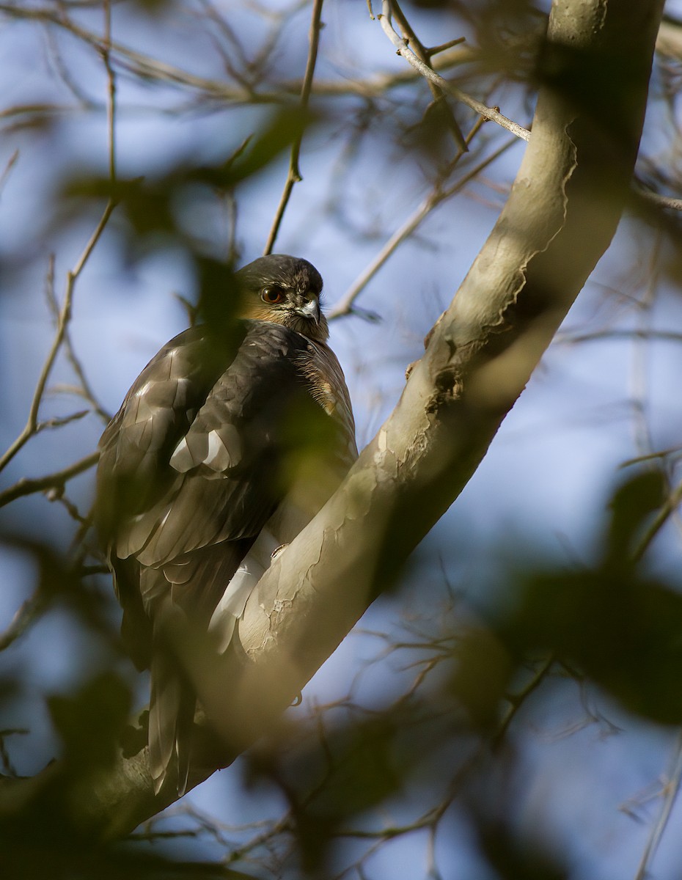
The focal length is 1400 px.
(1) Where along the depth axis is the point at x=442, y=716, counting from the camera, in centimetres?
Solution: 37.9 cm from the camera.
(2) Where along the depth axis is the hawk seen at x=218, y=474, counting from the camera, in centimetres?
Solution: 73.0 cm from the camera.
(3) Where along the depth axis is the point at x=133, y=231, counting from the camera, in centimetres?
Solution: 38.5 cm from the camera.
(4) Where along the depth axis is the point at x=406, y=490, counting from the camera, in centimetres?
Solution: 50.9 cm from the camera.
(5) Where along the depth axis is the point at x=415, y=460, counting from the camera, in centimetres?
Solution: 51.8 cm from the camera.
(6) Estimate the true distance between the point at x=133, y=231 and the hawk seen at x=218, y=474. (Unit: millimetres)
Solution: It comes to 353 mm.
